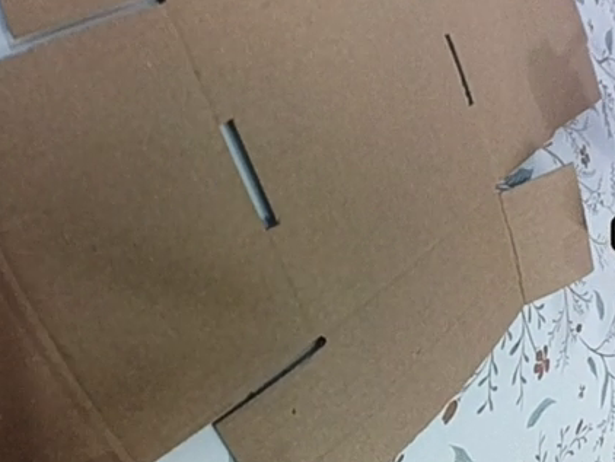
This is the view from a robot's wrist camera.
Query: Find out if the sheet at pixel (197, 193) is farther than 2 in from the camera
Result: yes
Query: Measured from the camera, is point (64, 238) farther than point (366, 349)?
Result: no
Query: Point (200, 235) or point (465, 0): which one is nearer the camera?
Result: point (200, 235)
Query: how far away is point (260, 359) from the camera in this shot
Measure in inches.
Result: around 5.2 in
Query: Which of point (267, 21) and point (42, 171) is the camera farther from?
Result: point (267, 21)
